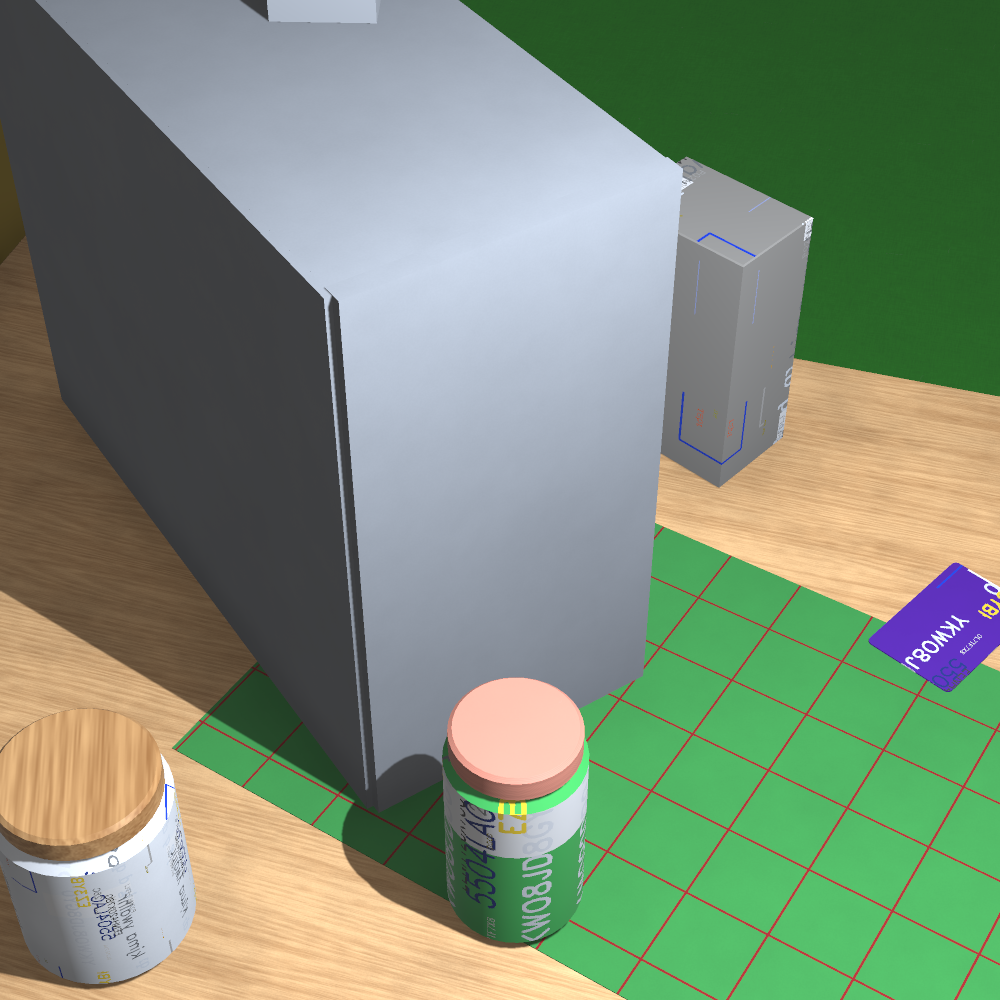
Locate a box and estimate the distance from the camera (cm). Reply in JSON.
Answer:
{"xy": [731, 323], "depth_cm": 101.1}

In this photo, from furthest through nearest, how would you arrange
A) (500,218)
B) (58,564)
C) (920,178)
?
(920,178), (58,564), (500,218)

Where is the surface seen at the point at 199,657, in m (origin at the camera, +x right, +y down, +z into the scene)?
(-0.164, 0.086, 0.997)

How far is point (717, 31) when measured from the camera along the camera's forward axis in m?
2.776

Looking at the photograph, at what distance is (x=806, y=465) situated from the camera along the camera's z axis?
1109mm

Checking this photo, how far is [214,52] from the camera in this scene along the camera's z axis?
836 millimetres

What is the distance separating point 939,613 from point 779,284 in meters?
0.205

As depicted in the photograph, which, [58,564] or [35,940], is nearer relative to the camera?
[35,940]

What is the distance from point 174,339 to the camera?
2.927 ft

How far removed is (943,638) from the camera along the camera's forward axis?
1.004 meters

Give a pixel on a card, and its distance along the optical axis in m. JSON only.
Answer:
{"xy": [945, 628], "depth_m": 1.009}

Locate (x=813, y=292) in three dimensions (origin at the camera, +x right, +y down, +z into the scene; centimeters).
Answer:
(39.5, -26.2, 229.9)

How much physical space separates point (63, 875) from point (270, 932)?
0.124 metres

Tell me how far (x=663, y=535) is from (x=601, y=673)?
0.434ft

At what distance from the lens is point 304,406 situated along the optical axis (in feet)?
2.518

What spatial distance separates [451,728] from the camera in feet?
2.622

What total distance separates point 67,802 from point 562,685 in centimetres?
27.3

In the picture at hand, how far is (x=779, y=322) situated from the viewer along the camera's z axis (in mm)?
1046

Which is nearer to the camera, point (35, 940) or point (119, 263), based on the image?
point (35, 940)
